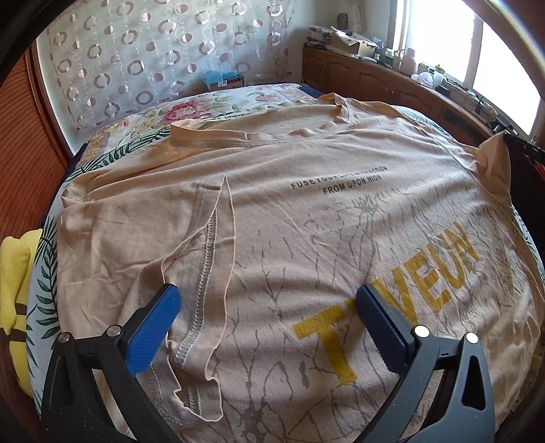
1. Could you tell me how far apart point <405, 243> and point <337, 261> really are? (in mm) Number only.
58
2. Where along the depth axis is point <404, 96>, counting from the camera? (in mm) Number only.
904
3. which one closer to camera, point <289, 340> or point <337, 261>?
point <289, 340>
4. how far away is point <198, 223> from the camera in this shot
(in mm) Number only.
137
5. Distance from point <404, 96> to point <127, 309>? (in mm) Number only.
1508
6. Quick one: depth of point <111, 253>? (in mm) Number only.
118
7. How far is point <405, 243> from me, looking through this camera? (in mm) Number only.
129
